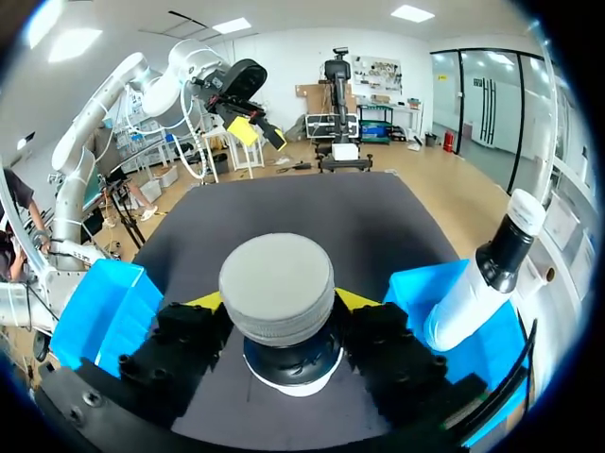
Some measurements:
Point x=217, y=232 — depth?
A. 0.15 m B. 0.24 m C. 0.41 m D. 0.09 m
C
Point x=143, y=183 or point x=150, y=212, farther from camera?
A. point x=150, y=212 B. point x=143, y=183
B
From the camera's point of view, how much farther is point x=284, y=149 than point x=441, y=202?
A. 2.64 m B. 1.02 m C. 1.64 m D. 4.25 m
C
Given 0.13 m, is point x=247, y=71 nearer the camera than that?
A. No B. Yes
A
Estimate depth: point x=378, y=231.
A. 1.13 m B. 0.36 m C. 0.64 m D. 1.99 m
B
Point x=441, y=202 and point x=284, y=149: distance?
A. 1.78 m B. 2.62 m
B
